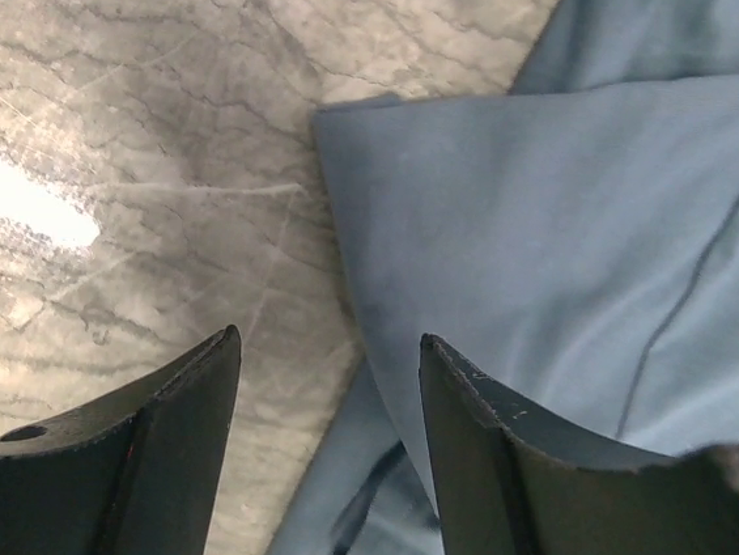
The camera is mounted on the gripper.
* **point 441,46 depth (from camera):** 14 cm
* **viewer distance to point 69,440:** 7 cm
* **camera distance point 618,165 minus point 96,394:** 3 cm
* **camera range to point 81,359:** 15 cm
